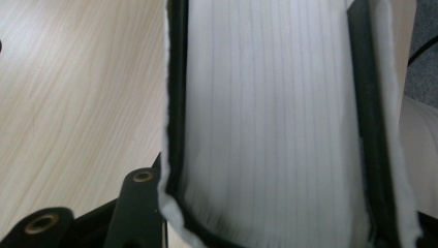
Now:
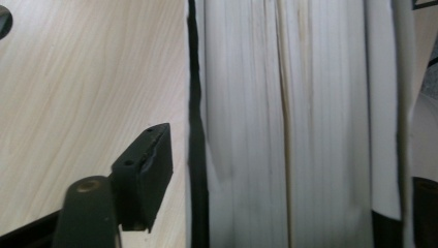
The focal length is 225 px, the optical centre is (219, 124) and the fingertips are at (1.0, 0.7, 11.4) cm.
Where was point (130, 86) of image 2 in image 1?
[115, 102]
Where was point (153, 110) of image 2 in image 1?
[138, 125]
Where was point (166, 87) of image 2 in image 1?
[151, 101]
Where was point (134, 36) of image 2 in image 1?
[120, 55]
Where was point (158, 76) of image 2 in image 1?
[143, 92]
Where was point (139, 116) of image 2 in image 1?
[124, 131]
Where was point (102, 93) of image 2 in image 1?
[87, 110]
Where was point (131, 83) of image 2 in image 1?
[116, 99]
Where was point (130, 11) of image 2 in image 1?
[116, 33]
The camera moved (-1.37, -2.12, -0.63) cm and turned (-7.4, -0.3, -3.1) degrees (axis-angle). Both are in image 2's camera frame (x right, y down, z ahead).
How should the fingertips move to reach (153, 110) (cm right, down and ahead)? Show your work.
Same point in image 1: (138, 125)
Lens distortion: small
Without the rotation = (138, 125) rotated by (7.4, 0.3, 3.1) degrees = (139, 91)
Shift in y = 91 − 110 = -19 px
Pixels from centre = 91 − 124 = -33 px
Depth = (focal length × move down − pixels from centre × move ahead) ÷ shift = (225 × (-2.12) − (-33) × (-0.63)) ÷ (-19) = (-477 − 20.79) ÷ (-19) = -497.79 ÷ (-19) = 26.2 cm
Right of the camera = (x − centre x) × depth ÷ focal length = (153 − 219) × 26.2 ÷ 225 = -7.7 cm
Down from the camera = (y − centre y) × depth ÷ focal length = (110 − 124) × 26.2 ÷ 225 = -1.6 cm
Offset = (right, down, depth) − fingertips = (-7.7, -1.6, 26.2) − (1.0, 0.7, 11.4) = (-8.7, -2.3, 14.8) cm
Between the fingers? no
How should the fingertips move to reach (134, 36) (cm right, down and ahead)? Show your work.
Same point in image 1: (120, 55)
Lens distortion: small
Without the rotation = (120, 55) rotated by (7.4, 0.3, 3.1) degrees = (121, 16)
Shift in y = 16 − 36 = -20 px
Pixels from centre = 16 − 124 = -108 px
Depth = (focal length × move down − pixels from centre × move ahead) ÷ shift = (225 × (-2.12) − (-108) × (-0.63)) ÷ (-20) = (-477 − 68.04) ÷ (-20) = -545.04 ÷ (-20) = 27.3 cm
Right of the camera = (x − centre x) × depth ÷ focal length = (134 − 219) × 27.3 ÷ 225 = -10.3 cm
Down from the camera = (y − centre y) × depth ÷ focal length = (36 − 124) × 27.3 ÷ 225 = -10.7 cm
Offset = (right, down, depth) − fingertips = (-10.3, -10.7, 27.3) − (1.0, 0.7, 11.4) = (-11.3, -11.4, 15.9) cm
Between the fingers? no
